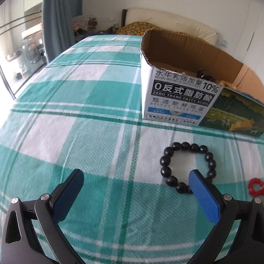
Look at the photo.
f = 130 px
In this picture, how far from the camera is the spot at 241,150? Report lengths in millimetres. 156 mm
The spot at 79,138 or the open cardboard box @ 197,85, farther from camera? the spot at 79,138
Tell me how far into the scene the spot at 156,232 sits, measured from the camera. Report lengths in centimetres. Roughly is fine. 9 cm
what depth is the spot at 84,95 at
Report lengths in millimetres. 201 mm
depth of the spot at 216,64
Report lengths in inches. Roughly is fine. 10 in
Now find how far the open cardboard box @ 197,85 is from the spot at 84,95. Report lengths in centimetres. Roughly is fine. 18 cm
